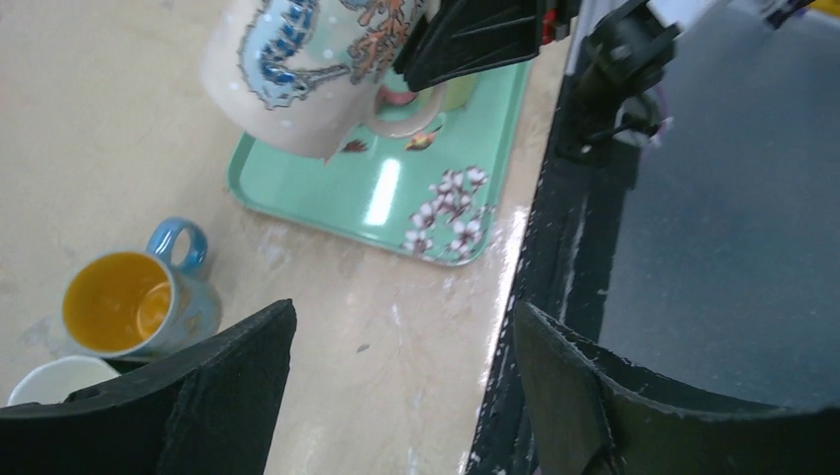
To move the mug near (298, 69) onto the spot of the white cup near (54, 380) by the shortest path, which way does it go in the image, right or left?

Left

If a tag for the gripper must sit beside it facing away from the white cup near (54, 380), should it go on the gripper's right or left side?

Right

